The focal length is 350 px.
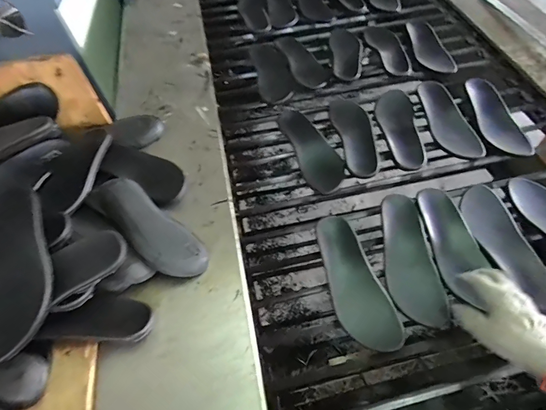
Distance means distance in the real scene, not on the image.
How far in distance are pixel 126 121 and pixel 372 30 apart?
72.0 centimetres

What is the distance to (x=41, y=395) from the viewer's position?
0.51 m

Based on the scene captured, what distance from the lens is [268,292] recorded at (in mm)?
1371

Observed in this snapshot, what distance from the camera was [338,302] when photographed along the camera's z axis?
1.916 ft

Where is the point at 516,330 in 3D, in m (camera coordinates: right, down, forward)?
(0.298, 0.154, 0.424)

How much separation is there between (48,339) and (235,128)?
2.100 feet

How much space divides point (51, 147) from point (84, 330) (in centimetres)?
43.9

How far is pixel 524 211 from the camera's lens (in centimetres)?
65.4

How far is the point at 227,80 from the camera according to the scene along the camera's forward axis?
103.0 centimetres

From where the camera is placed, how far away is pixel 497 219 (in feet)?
2.11

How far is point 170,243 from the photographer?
61.9 centimetres

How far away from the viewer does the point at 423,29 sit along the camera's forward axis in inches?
40.14

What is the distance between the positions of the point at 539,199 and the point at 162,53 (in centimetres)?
98.7

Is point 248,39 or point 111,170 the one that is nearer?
point 111,170

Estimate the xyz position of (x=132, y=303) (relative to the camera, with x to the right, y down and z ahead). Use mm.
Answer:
(-223, 156, 577)

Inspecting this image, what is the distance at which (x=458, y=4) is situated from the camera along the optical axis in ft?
3.40

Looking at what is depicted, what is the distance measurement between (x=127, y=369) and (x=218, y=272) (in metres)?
0.19

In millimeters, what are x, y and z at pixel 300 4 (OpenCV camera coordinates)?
(95, -677, 1187)

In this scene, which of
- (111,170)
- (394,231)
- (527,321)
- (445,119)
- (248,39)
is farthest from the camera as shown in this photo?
(248,39)

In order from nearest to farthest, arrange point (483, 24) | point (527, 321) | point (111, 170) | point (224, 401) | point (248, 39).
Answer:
point (527, 321) < point (224, 401) < point (111, 170) < point (483, 24) < point (248, 39)

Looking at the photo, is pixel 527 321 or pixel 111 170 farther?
pixel 111 170

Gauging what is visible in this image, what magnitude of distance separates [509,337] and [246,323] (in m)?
0.36

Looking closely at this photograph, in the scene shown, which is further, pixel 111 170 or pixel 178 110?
pixel 178 110
